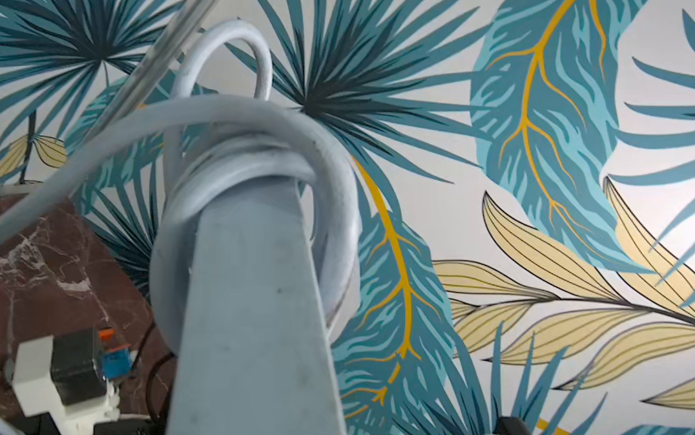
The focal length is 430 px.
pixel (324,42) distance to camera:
73.6 centimeters.
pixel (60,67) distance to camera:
59.3 centimeters.
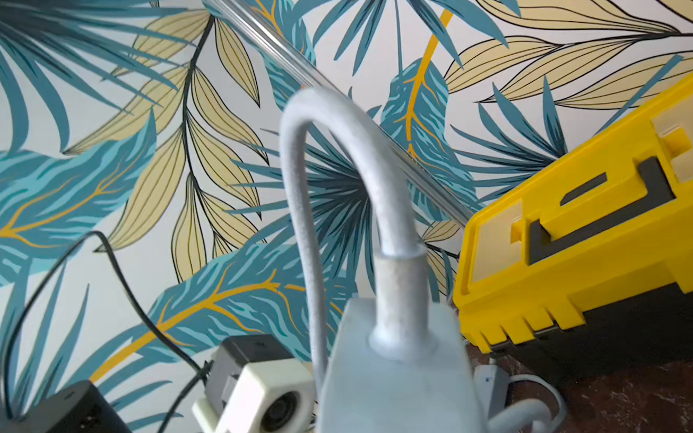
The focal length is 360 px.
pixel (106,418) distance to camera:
22.0 centimeters.
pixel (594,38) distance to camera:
40.6 centimeters.
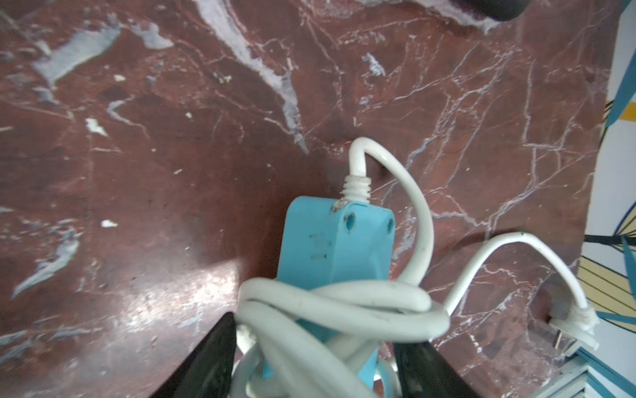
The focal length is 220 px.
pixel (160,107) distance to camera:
10.1 centimeters.
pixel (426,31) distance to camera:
13.1 centimeters.
